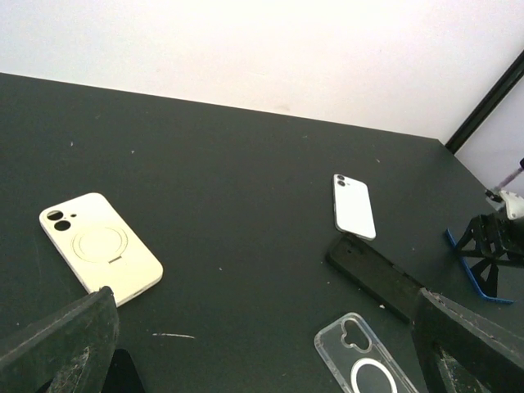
Prompt: How wide do my fingers need to spread to hold the phone seen at (x=99, y=246)? Tell me briefly.
Response: I'd say 3.0 inches.

